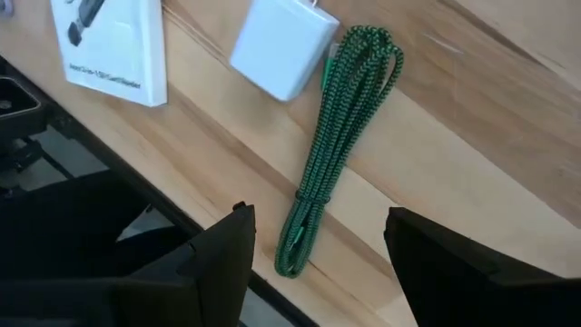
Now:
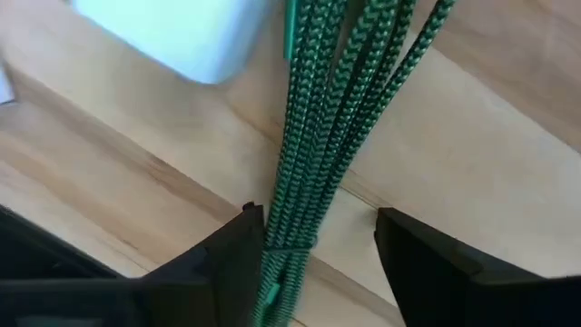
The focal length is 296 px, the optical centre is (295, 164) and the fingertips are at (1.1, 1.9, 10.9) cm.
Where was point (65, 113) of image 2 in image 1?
[196, 111]
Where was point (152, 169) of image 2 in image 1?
[236, 148]
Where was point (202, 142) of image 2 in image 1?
[270, 134]
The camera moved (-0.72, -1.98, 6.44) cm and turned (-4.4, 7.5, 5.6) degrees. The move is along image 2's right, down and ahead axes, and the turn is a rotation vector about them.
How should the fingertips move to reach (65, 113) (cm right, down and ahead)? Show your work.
Same point in image 1: (196, 111)
Lens distortion: small
Corrected for the turn = (196, 111) rotated by (4.4, -7.5, -5.6) degrees = (142, 96)
Parallax in x = 142 - 65 = 77 px
Pixels from centre = 142 - 295 = -153 px
Depth = (focal length * move right - pixels from centre * move ahead) / parallax = (296 * (-0.72) - (-153) * 6.44) / 77 = (-213.12 - (-985.32)) / 77 = 772.2 / 77 = 10.0 cm
Right of the camera = (x - centre x) * depth / focal length = (65 - 295) * 10.0 / 296 = -7.8 cm
Down from the camera = (y - centre y) * depth / focal length = (113 - 164) * 10.0 / 296 = -1.7 cm
Offset = (right, down, depth) - fingertips = (-7.8, -1.7, 10.0) - (1.1, 1.9, 10.9) = (-8.9, -3.6, -0.9) cm
Between the fingers? no
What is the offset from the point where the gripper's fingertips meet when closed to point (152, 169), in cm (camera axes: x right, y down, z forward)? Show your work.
Same point in image 1: (236, 148)
Lens distortion: small
Corrected for the turn = (236, 148) rotated by (4.4, -7.5, -5.6) degrees = (191, 132)
Parallax in x = 191 - 152 = 39 px
Pixels from centre = 191 - 295 = -104 px
Depth = (focal length * move right - pixels from centre * move ahead) / parallax = (296 * (-0.72) - (-104) * 6.44) / 39 = (-213.12 - (-669.76)) / 39 = 456.64 / 39 = 11.7 cm
Right of the camera = (x - centre x) * depth / focal length = (152 - 295) * 11.7 / 296 = -5.7 cm
Down from the camera = (y - centre y) * depth / focal length = (169 - 164) * 11.7 / 296 = 0.2 cm
Offset = (right, down, depth) - fingertips = (-5.7, 0.2, 11.7) - (1.1, 1.9, 10.9) = (-6.8, -1.7, 0.8) cm
Between the fingers? no
